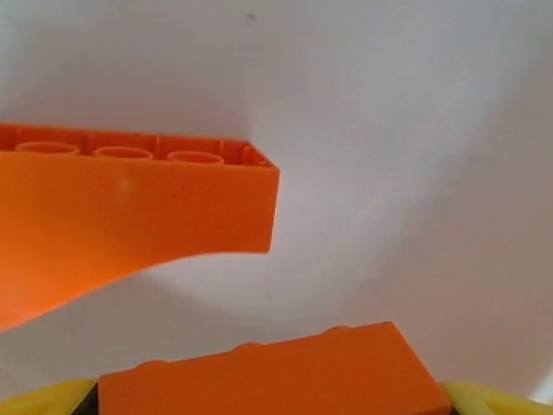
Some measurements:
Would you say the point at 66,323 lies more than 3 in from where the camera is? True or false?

True.

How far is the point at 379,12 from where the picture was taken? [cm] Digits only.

14.6

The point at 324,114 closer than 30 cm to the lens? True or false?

True.

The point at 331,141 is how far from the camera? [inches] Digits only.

6.0

